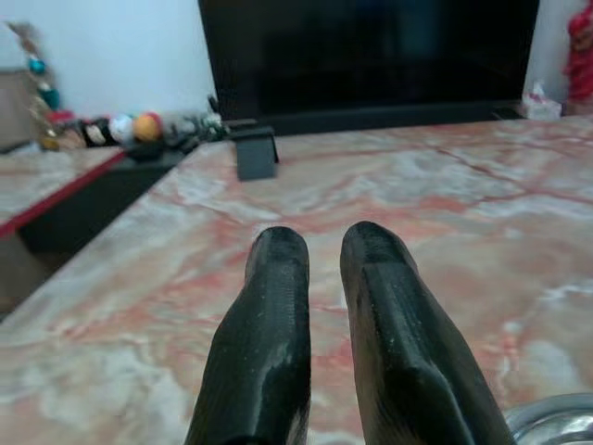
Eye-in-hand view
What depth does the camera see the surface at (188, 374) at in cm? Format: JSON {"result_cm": 28.3}
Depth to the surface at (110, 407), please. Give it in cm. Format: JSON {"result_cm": 26.6}
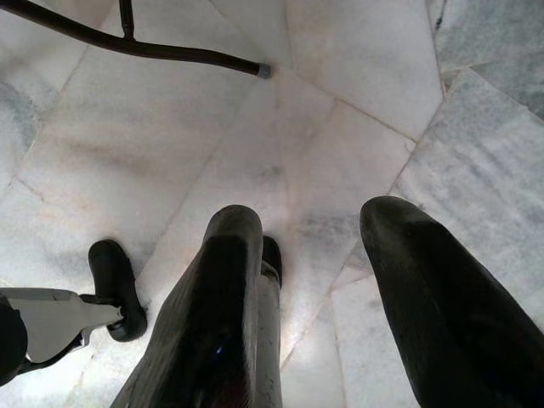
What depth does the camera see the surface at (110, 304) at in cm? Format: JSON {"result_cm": 57.7}
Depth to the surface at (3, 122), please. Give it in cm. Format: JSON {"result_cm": 67.2}
